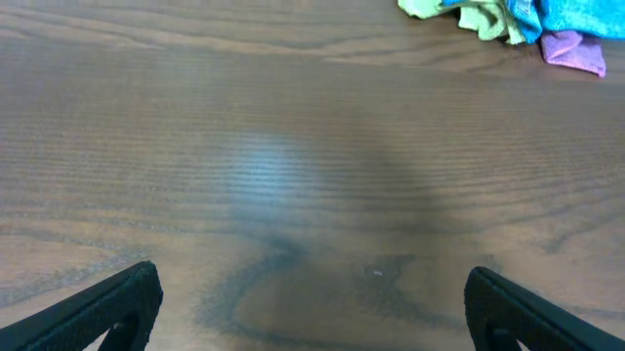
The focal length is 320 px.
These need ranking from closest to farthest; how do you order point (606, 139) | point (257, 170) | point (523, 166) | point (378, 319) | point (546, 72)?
point (378, 319)
point (257, 170)
point (523, 166)
point (606, 139)
point (546, 72)

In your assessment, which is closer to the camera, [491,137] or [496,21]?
[491,137]

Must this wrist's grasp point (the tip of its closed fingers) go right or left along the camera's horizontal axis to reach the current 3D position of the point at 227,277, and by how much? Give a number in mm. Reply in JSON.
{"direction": "left", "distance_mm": 47}

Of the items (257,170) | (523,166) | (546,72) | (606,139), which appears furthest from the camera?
(546,72)

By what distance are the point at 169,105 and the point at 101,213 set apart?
0.092 m

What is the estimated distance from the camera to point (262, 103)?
25.1 centimetres

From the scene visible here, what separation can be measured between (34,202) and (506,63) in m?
0.407

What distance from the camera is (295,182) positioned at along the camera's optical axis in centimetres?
21.8

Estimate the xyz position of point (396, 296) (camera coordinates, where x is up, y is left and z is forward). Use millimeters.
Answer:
(-73, -52, 187)

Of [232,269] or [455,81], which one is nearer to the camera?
[232,269]

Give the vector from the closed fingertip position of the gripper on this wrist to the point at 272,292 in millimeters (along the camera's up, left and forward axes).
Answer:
(-33, 21, 85)

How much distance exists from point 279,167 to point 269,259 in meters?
0.066

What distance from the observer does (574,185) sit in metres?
0.246

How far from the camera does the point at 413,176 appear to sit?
0.762 ft

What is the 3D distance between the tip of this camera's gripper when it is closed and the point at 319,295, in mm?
94

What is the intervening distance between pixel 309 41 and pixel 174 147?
0.530ft

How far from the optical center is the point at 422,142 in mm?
250

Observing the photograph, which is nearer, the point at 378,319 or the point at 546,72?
the point at 378,319

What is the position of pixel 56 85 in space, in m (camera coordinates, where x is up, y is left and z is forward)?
(0.067, 0.191, 0.237)

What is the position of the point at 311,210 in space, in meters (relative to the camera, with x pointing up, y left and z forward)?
(-0.024, -0.001, 0.209)

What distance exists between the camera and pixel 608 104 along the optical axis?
0.992 feet

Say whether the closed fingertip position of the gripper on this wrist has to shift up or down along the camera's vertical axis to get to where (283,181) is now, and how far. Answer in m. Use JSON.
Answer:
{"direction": "up", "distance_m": 0.030}

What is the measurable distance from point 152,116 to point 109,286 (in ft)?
0.593

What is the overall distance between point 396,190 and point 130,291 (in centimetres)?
18.0

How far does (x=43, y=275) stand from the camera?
0.559ft

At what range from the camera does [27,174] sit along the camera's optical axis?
0.199 m

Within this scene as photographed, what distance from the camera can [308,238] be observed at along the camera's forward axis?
19.9 centimetres
